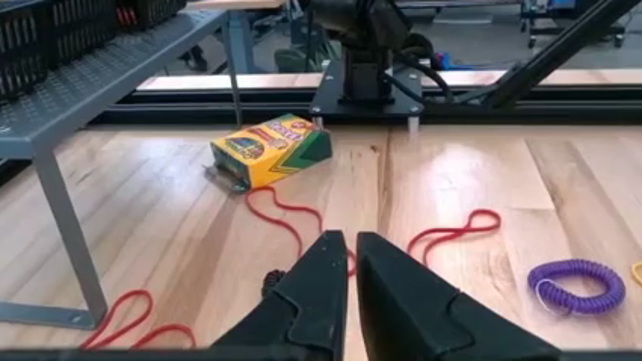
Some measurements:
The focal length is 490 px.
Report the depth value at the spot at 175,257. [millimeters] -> Looks like 374 millimetres.
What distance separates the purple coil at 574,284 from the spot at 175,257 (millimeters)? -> Straight line: 281 millimetres.
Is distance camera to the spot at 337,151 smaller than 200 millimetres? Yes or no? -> No
